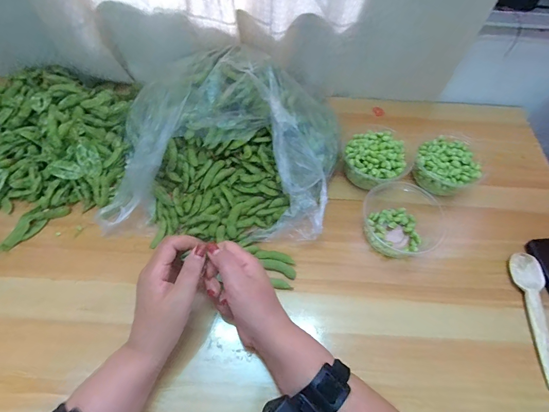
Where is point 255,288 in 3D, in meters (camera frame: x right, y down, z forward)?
(-0.020, 0.089, 0.344)

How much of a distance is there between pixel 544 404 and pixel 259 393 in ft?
1.153

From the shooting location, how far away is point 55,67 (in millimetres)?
614

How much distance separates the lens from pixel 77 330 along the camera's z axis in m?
0.419

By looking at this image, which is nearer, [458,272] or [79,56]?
[458,272]

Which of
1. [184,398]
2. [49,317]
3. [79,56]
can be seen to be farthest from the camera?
[79,56]

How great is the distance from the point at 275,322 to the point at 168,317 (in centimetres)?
11.3

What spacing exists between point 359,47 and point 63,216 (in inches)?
22.25

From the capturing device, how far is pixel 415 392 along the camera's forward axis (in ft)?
1.306

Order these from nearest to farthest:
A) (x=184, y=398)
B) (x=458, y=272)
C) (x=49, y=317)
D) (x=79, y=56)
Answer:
1. (x=184, y=398)
2. (x=49, y=317)
3. (x=458, y=272)
4. (x=79, y=56)

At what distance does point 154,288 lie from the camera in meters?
0.340

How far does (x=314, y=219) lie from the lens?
439 mm

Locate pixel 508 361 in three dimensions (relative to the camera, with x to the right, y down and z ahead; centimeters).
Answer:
(30.5, 20.2, 41.1)

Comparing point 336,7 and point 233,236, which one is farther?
point 336,7

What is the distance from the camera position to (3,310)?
1.380ft

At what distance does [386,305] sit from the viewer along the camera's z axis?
45.2cm

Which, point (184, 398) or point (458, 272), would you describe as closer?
point (184, 398)

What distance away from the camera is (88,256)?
45.6 cm

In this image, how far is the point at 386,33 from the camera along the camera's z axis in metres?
0.548

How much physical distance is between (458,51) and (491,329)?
1.481 ft

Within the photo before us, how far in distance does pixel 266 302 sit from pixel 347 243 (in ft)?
0.649

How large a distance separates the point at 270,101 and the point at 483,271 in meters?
0.405

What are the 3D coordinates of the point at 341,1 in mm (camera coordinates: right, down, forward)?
(106, -322, 499)
